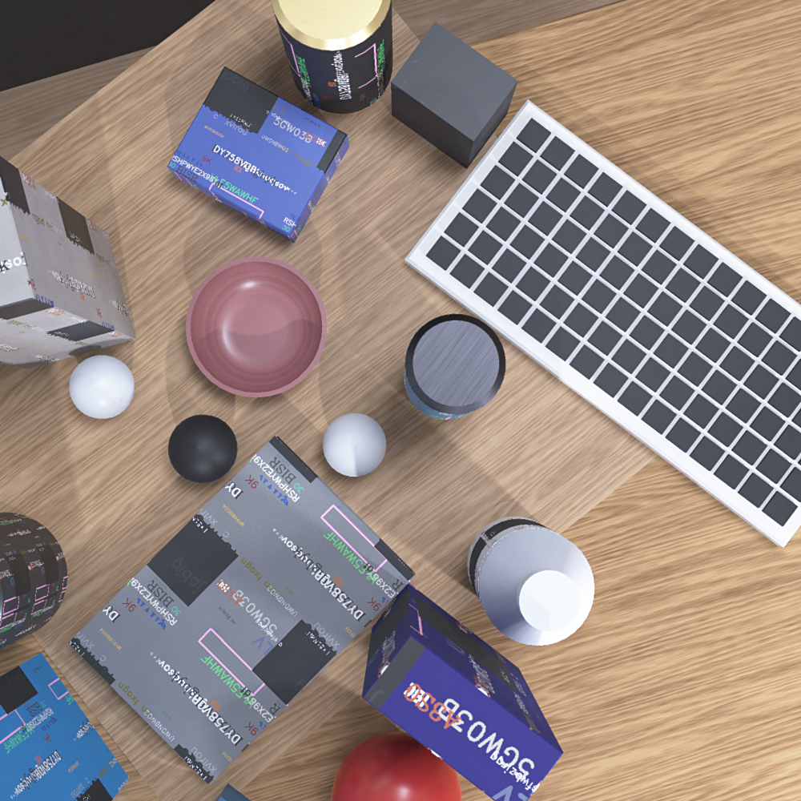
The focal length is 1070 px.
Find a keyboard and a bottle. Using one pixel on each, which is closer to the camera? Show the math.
Keyboard: at (630, 312), depth ~ 67.7 cm
Bottle: at (530, 581), depth ~ 52.9 cm
Comparison: 52.9 < 67.7
Closer: bottle
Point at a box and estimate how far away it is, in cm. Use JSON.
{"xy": [458, 698], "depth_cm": 49.7}
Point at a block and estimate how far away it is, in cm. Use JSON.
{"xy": [451, 94], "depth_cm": 63.4}
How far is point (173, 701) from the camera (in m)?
0.67
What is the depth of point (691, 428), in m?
0.67
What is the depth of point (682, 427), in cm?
67.4
